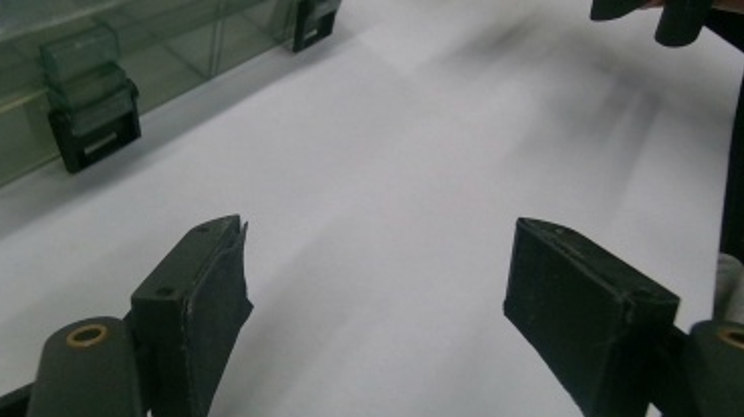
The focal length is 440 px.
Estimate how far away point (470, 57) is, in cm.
26.5
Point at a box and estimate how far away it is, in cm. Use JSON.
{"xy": [37, 75], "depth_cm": 11.6}
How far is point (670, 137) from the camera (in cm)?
28.9
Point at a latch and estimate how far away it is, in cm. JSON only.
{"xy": [93, 115], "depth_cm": 13.1}
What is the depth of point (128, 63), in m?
0.14
